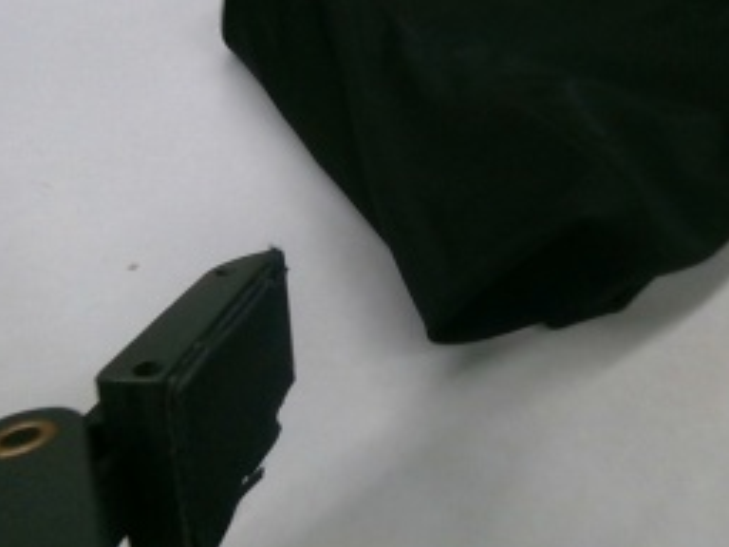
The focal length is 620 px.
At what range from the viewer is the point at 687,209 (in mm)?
150

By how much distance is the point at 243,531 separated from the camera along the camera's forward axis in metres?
0.133

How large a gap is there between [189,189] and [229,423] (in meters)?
0.125

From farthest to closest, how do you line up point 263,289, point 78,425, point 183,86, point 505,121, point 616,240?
point 183,86
point 505,121
point 616,240
point 263,289
point 78,425

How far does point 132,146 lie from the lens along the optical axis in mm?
206

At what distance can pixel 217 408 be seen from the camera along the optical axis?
0.077 metres

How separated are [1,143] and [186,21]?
8.1 centimetres

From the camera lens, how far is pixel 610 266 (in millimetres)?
133

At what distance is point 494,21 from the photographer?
20.0 cm

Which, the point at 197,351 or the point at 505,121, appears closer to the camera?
the point at 197,351

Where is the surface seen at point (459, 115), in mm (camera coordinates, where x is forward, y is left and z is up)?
(157, -25, 41)

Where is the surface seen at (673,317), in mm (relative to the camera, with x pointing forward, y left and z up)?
(150, -80, -12)

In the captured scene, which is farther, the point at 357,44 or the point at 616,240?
the point at 357,44

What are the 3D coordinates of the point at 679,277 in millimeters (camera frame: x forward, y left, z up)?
(157, -85, -1)

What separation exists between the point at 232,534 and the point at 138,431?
0.075 meters

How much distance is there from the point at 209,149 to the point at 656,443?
15.4 centimetres

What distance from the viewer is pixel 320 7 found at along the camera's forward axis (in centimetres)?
19.1

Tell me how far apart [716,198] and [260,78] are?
148mm

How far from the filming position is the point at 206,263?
175 millimetres

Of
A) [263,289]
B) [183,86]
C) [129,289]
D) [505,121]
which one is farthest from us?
[183,86]

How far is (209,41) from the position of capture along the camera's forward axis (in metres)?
0.237

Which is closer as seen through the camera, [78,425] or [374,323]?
[78,425]

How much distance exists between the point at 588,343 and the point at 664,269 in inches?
1.05
